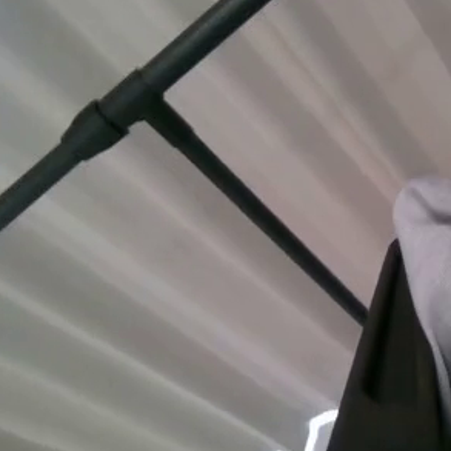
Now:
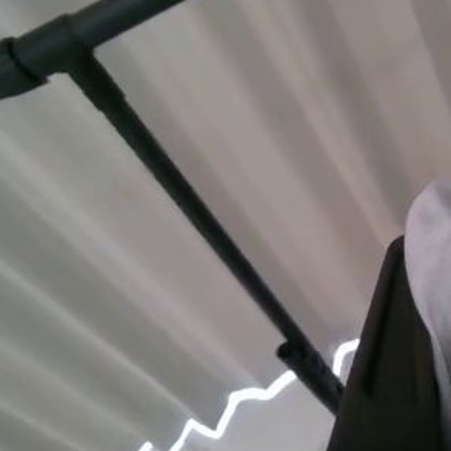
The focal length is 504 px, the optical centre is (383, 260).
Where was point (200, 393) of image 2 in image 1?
[282, 424]
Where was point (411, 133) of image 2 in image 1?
[432, 129]
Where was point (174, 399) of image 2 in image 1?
[259, 434]
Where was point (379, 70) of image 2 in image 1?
[390, 75]
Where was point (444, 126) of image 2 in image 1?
out of view
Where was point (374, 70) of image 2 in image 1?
[386, 76]
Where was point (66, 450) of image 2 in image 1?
out of view
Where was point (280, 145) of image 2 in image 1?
[313, 167]
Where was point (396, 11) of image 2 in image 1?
[395, 17]
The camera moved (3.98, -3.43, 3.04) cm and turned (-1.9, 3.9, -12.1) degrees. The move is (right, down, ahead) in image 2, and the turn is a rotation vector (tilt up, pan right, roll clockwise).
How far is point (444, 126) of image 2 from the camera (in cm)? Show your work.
Same point in image 1: out of view, so can't triangulate
Depth by eye: about 120.2 cm
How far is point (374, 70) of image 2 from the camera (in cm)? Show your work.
Same point in image 1: (386, 76)
Lens distortion: small
Without the rotation = (386, 76) rotated by (1.9, -3.9, 12.1) degrees = (393, 58)
Parallax in x = 393 - 374 = 19 px
Pixels from centre = 393 - 383 = 10 px
Depth = (focal length * move right - pixels from centre * move ahead) / parallax = (504 * 3.98 - 10 * 3.04) / 19 = (2005.92 - 30.4) / 19 = 1975.52 / 19 = 104.0 cm
